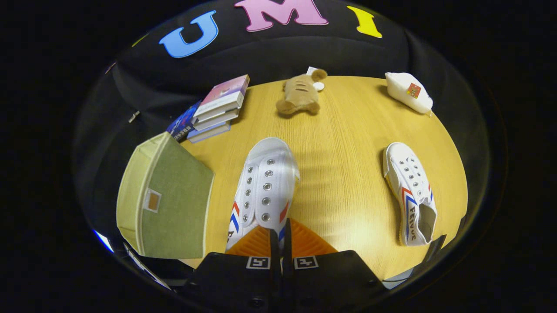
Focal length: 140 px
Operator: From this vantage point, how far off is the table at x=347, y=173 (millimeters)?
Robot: 264 mm
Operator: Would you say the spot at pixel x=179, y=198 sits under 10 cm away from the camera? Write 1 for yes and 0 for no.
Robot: 0
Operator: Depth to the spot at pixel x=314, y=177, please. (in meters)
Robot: 0.280 m
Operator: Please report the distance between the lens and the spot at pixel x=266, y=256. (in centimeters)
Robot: 7.5 cm
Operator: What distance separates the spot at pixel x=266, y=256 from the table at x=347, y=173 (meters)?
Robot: 0.241 m
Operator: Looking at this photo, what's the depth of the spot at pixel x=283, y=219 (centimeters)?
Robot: 12.5 cm
